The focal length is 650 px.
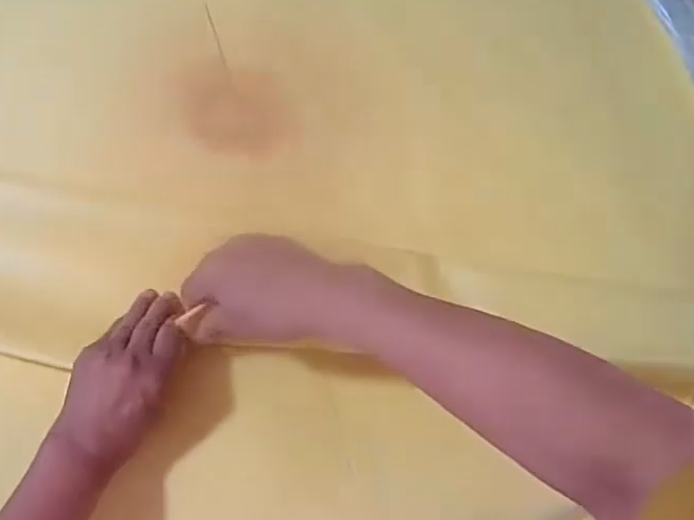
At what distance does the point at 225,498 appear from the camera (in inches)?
16.95

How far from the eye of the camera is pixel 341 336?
363mm

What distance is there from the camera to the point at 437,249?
0.50m

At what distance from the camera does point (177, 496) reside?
42.5cm

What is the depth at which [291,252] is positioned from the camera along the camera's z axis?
395 mm

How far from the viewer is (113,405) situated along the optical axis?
1.251 ft

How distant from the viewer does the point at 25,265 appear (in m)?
0.47

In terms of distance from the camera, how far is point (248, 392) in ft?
1.51
